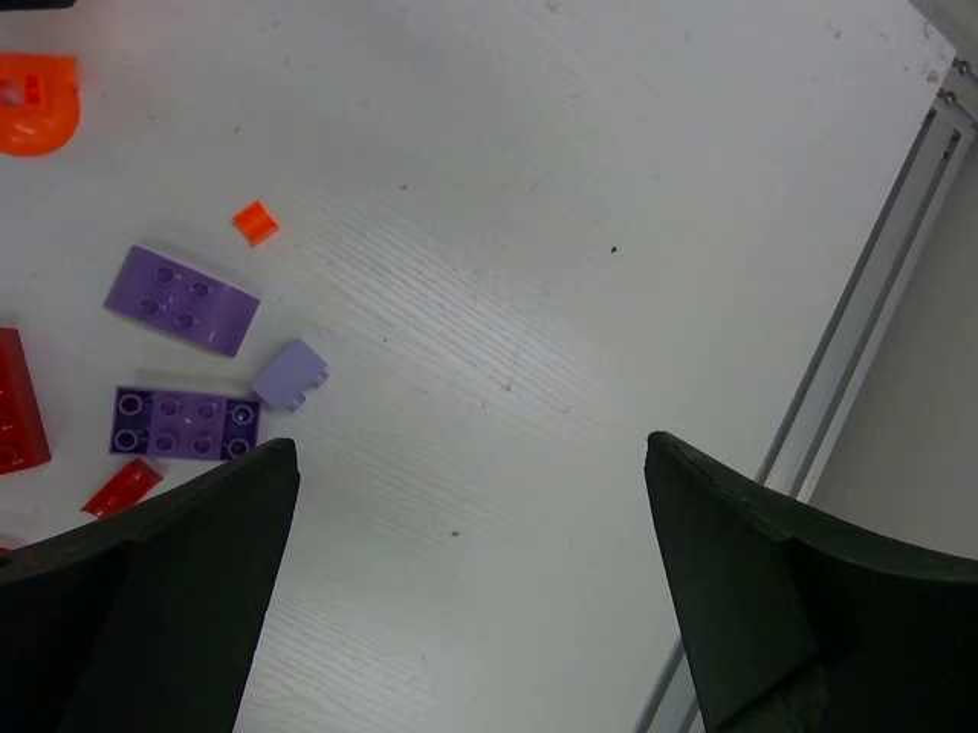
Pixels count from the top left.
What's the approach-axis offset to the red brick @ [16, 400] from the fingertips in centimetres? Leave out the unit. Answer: 7.7
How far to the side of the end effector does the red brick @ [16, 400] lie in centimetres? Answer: 20.2 left
